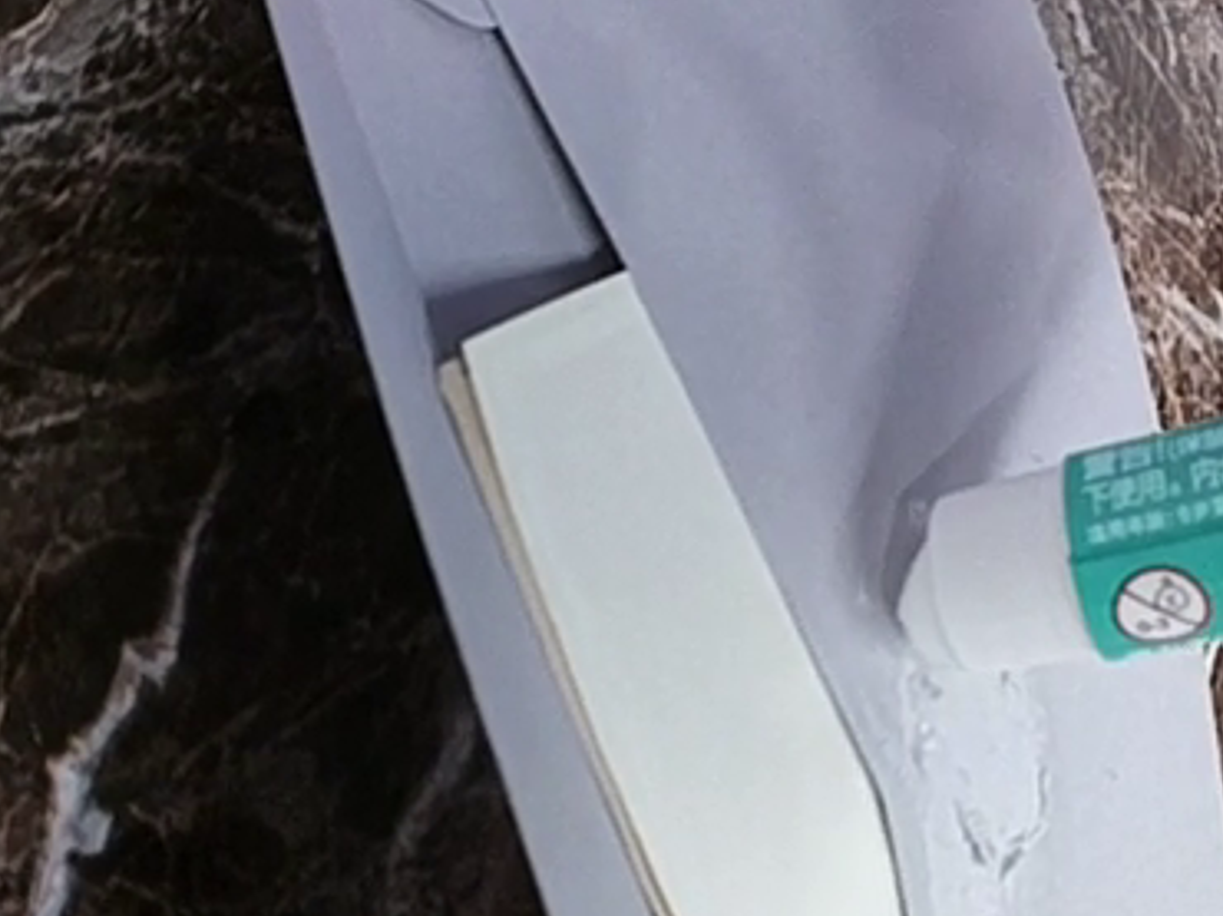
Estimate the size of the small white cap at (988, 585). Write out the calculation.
Actual size ≈ 2.0 cm
Opposite edges: (971, 490), (1003, 669)
Apparent size = √((1003 - 971)² + (669 - 490)²) = 182 px
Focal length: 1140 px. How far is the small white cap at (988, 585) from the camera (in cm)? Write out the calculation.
Depth = focal length × actual size / apparent size = 1140 × 2.0 / 182 = 12.5 cm
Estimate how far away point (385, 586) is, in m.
0.110
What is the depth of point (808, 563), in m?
0.129
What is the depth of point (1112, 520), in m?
0.105
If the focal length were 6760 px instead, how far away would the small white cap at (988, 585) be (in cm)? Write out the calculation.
Depth = focal length × actual size / apparent size = 6760 × 2.0 / 182 = 74.3 cm
